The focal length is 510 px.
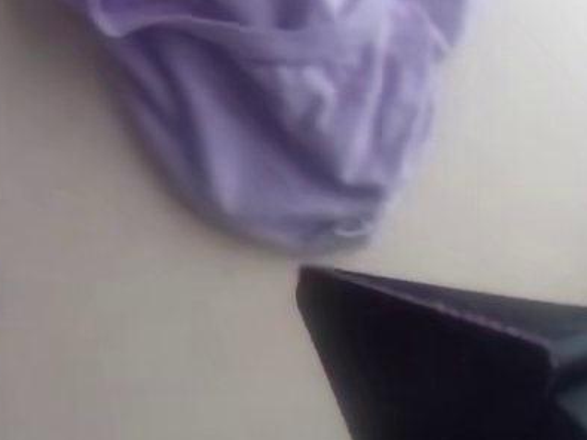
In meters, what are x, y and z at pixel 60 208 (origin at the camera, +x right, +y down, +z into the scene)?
(-0.114, -0.004, 0.233)

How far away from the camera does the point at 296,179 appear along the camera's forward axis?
0.747 ft

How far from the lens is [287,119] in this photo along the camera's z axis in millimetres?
212

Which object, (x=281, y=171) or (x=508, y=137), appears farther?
(x=508, y=137)

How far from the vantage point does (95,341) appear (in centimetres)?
23.9

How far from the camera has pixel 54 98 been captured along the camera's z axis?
0.757ft

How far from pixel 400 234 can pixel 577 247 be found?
12.8 cm

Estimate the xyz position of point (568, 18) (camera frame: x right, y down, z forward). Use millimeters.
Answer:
(190, -117, 282)

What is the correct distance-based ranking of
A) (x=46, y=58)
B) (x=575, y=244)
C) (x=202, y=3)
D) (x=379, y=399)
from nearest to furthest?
1. (x=379, y=399)
2. (x=202, y=3)
3. (x=46, y=58)
4. (x=575, y=244)

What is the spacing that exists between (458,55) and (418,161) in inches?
2.55

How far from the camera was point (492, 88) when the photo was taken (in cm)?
27.1

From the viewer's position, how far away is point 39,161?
9.08 inches

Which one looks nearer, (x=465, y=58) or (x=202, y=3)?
(x=202, y=3)

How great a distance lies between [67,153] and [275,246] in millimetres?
113

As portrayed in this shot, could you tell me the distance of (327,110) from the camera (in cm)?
21.2

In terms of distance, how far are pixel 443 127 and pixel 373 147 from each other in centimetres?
5.9

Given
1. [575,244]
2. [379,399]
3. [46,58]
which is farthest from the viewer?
[575,244]

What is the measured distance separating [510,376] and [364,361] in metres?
0.036

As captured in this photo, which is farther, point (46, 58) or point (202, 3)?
point (46, 58)

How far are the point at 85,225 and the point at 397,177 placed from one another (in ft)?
0.497

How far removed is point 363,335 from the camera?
91 mm

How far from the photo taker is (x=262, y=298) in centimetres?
25.2

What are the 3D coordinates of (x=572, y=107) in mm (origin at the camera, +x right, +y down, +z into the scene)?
(181, -60, 282)
